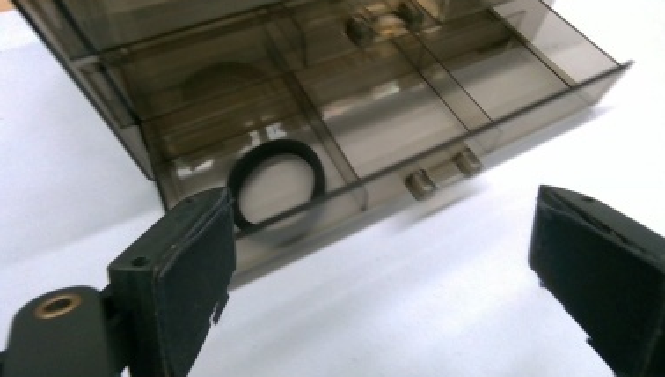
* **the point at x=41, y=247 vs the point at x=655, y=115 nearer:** The point at x=41, y=247.
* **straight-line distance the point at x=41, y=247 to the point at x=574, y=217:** 19.5 centimetres.
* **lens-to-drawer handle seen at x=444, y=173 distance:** 16.3 centimetres.
